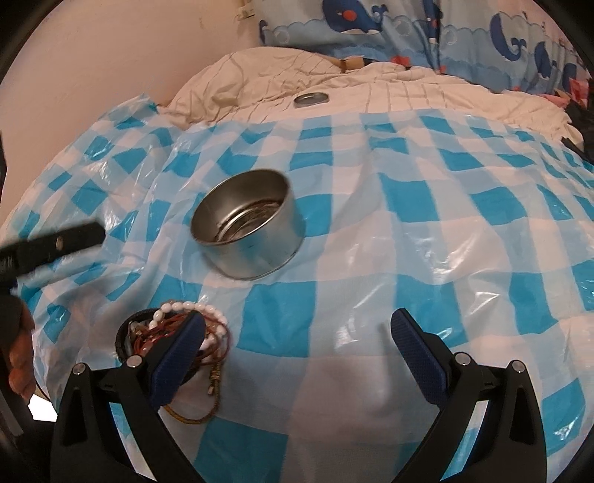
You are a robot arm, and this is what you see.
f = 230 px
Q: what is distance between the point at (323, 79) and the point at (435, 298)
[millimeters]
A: 767 millimeters
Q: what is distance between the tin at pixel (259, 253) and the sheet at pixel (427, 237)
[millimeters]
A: 128 millimeters
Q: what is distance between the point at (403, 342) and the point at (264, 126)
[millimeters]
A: 423 millimeters
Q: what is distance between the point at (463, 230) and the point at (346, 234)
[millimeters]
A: 99 millimeters
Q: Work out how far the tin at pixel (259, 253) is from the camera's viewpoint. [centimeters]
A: 16.6 centimeters
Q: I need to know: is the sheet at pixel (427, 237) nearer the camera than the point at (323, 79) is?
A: yes
